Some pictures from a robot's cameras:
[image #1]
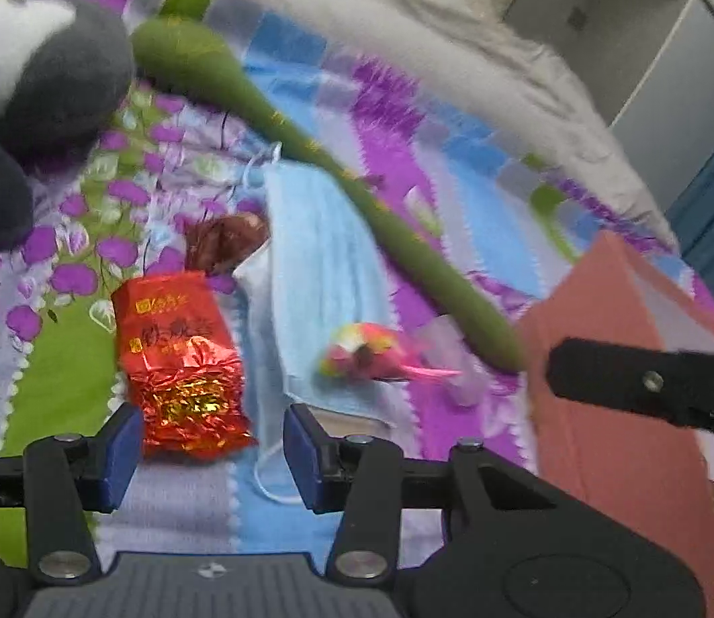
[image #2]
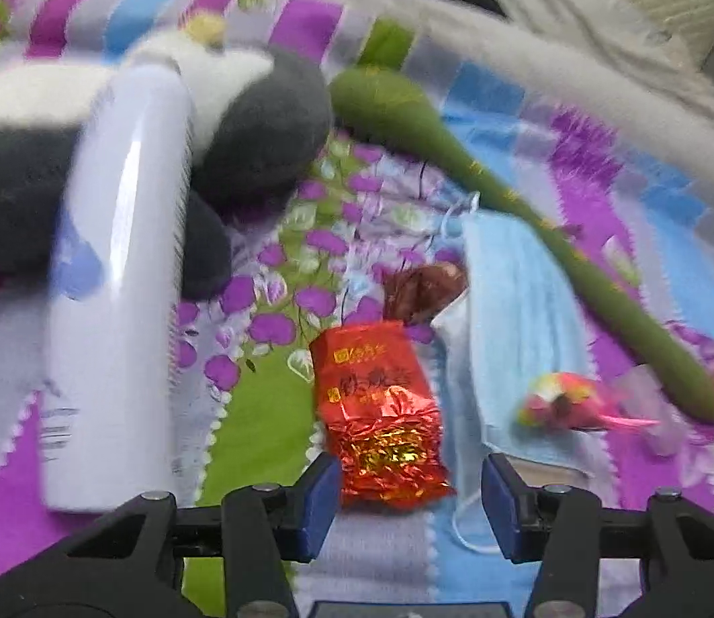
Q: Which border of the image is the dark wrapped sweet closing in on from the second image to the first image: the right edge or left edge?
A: Left edge
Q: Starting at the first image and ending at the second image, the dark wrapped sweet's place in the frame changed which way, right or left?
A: Right
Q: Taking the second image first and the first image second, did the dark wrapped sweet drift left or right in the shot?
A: Left
